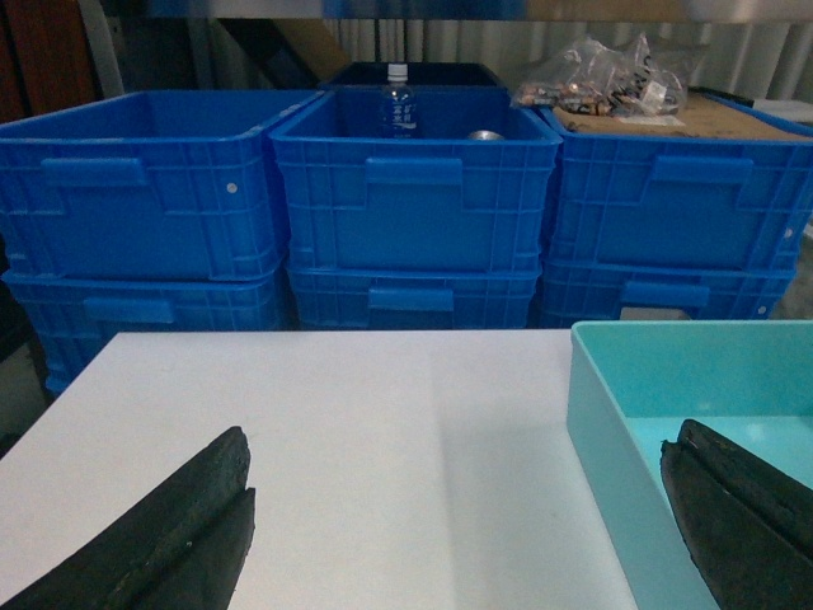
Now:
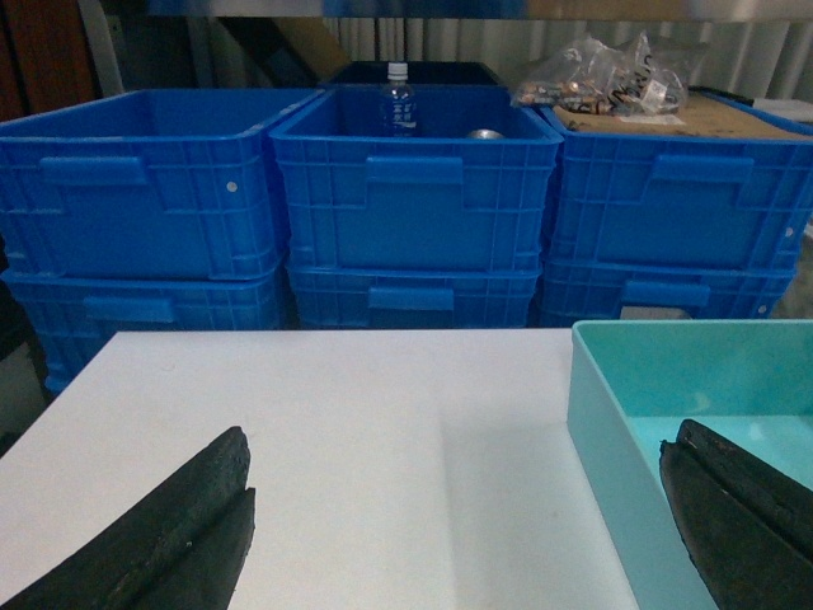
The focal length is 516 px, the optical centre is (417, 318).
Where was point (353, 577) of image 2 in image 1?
[353, 577]
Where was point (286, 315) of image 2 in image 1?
[286, 316]
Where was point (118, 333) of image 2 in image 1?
[119, 334]
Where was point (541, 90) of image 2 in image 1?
[541, 91]
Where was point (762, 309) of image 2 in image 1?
[762, 310]
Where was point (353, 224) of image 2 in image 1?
[353, 225]
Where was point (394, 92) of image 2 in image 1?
[394, 93]
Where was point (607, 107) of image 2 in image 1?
[607, 108]
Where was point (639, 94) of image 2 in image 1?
[639, 95]
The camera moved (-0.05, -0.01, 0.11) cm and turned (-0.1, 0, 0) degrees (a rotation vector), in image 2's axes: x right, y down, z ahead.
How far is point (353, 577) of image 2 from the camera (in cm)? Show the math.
Match in image 1: (353, 577)
Lens distortion: small
With the camera's turn undone = (353, 577) rotated by (0.1, 0, 0) degrees = (353, 576)
Disparity in y = 576 − 577 = -1 px, too small to triangulate
Depth by eye ≈ 33.8 cm
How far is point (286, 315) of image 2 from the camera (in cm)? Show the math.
Match in image 1: (286, 316)
Lens distortion: small
With the camera's turn undone = (286, 316) rotated by (0.1, 0, 0) degrees = (286, 315)
Disparity in x = 286 − 286 = 0 px, too small to triangulate
Depth by eye ≈ 66.4 cm
